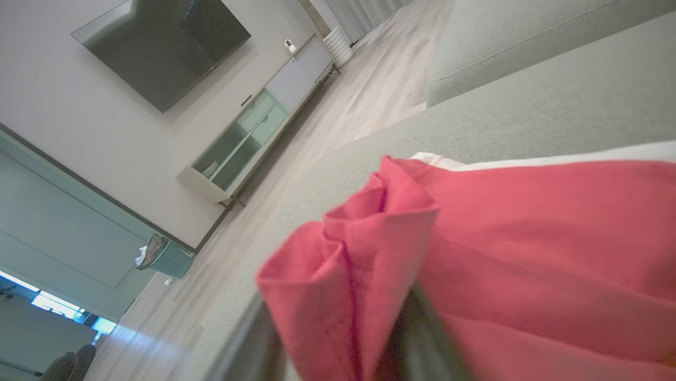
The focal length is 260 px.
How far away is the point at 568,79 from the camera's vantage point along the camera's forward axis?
21.3cm

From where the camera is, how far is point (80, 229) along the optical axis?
224.1 cm

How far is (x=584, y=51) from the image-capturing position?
227mm

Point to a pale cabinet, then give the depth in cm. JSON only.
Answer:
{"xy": [259, 133], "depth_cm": 224.4}

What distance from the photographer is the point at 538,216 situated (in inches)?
5.04

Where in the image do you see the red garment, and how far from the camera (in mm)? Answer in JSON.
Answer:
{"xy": [528, 238], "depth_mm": 124}

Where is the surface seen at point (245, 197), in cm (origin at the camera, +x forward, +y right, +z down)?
(225.4, -80.4, -12.3)

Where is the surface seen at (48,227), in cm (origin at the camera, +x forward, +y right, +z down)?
(209.6, -246.5, 13.5)

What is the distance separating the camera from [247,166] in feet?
7.08

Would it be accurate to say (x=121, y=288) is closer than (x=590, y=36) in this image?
No

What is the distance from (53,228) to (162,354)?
1747mm

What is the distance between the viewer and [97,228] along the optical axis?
7.629ft

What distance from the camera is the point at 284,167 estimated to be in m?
2.07

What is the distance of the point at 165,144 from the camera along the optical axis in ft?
6.62

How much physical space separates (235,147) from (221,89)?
672 millimetres

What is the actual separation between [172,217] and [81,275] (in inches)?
45.81

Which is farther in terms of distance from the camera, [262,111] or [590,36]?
[262,111]

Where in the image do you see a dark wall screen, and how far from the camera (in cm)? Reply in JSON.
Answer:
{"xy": [164, 42], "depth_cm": 201.9}

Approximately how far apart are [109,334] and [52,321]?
487 mm
